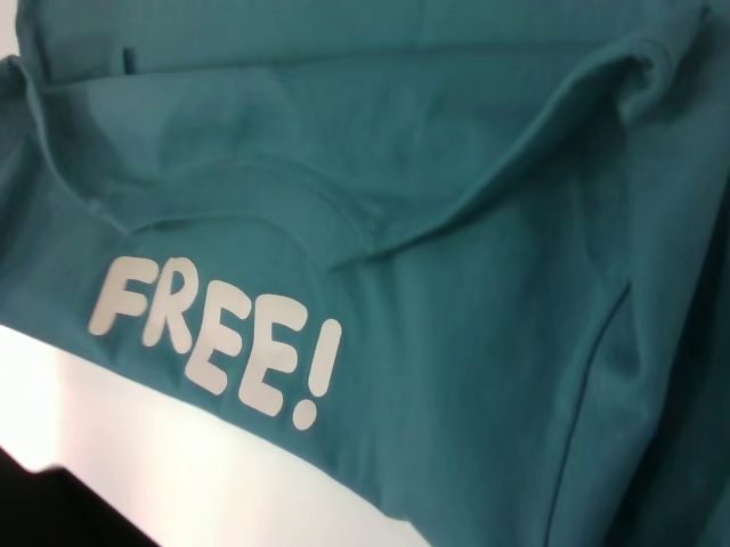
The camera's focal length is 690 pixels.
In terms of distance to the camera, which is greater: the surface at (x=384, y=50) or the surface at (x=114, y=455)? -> The surface at (x=114, y=455).
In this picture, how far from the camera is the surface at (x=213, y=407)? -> Around 33 centimeters.
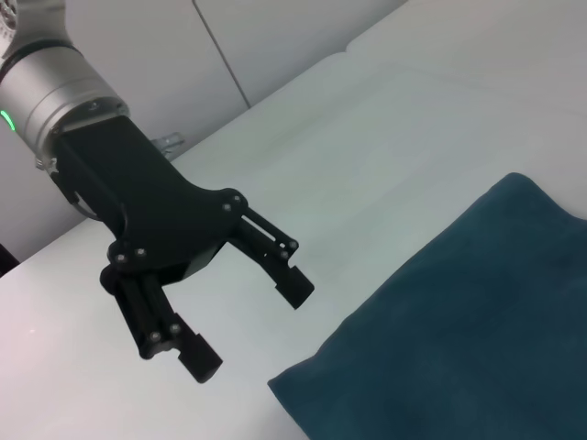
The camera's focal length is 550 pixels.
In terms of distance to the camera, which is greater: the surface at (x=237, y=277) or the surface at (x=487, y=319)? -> The surface at (x=237, y=277).
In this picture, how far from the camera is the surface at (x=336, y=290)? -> Around 45 centimeters.
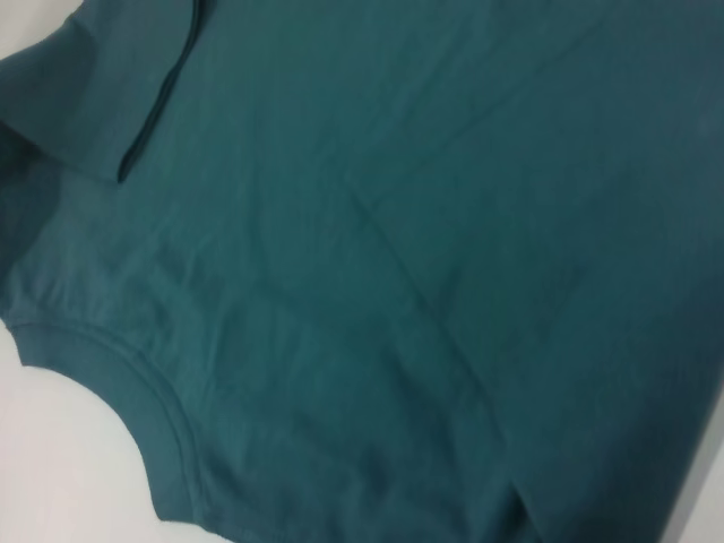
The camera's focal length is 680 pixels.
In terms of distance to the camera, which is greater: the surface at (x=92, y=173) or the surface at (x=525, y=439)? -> The surface at (x=92, y=173).
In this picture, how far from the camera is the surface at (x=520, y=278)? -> Around 23 centimeters.
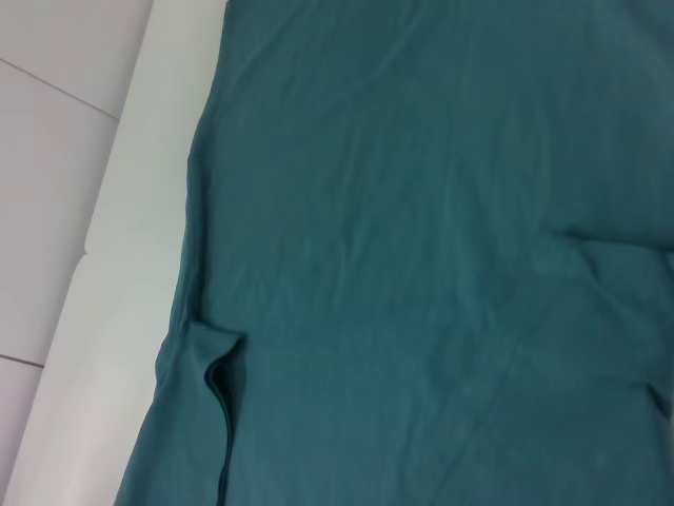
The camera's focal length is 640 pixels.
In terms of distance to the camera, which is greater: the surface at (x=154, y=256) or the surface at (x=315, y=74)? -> The surface at (x=154, y=256).
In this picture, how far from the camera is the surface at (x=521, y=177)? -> Around 35 centimeters.
